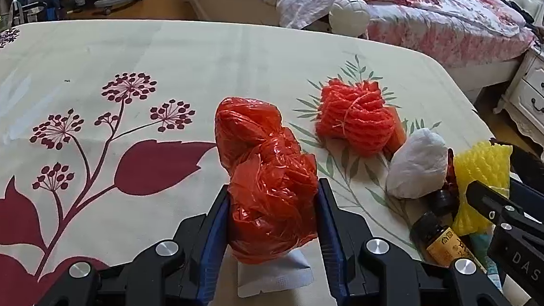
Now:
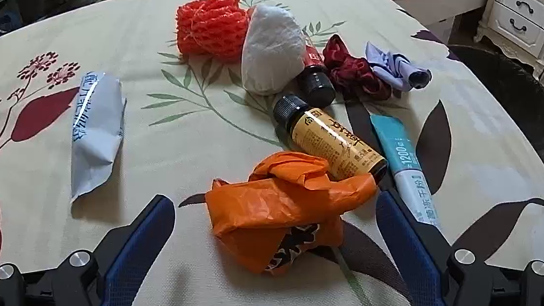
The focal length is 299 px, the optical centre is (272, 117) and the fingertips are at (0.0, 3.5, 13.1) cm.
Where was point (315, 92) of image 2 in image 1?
[442, 209]
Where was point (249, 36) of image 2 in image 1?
[411, 153]
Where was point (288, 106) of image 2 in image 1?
[431, 223]
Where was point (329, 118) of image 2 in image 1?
[456, 238]
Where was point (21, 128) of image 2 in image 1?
[128, 176]
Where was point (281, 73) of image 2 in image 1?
[425, 190]
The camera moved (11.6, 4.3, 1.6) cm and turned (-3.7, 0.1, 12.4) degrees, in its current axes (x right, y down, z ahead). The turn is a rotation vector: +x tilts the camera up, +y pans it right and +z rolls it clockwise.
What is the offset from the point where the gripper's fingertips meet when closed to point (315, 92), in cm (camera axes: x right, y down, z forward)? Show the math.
Match in image 1: (442, 209)
Lens distortion: too large to triangulate
Depth ≈ 18.5 cm
Right of the camera = (x − centre x) × depth ÷ focal length = (315 − 272) × 18.5 ÷ 299 = 2.7 cm
Down from the camera = (y − centre y) × depth ÷ focal length = (92 − 117) × 18.5 ÷ 299 = -1.5 cm
From the fingertips = (right, down, depth) − fingertips = (2.7, -1.5, 18.5) − (0.0, 3.5, 13.1) = (2.7, -5.0, 5.4) cm
If I closed now, would that point be between the fingertips? no
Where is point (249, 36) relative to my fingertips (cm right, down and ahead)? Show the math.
Match in image 1: (411, 153)
Lens distortion: too large to triangulate
Depth ≈ 18.1 cm
Right of the camera ≈ -1.4 cm
Down from the camera ≈ -5.1 cm
From the fingertips = (right, down, depth) − fingertips = (-1.4, -5.1, 18.1) − (0.0, 3.5, 13.1) = (-1.4, -8.6, 5.0) cm
If I closed now, would that point be between the fingertips? no
